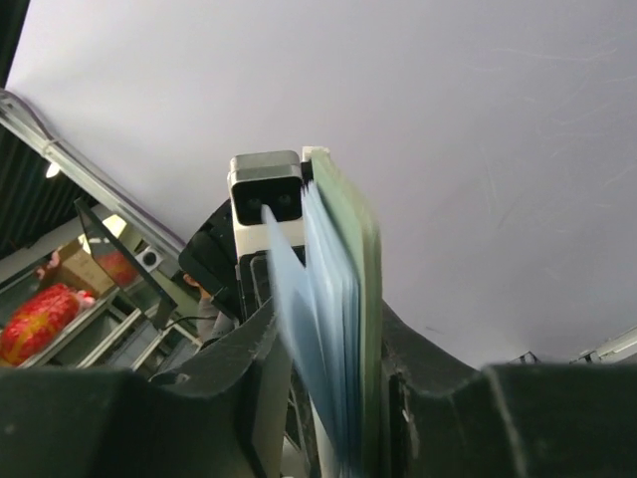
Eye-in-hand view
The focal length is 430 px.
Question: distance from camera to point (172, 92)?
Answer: I'd estimate 63.5 centimeters.

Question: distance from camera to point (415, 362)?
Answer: I'd estimate 8.1 centimeters.

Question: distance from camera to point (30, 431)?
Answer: I'd estimate 3.2 centimeters.

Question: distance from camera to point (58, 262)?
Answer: I'd estimate 381.6 centimeters.

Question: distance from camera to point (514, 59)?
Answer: I'd estimate 50.1 centimeters.

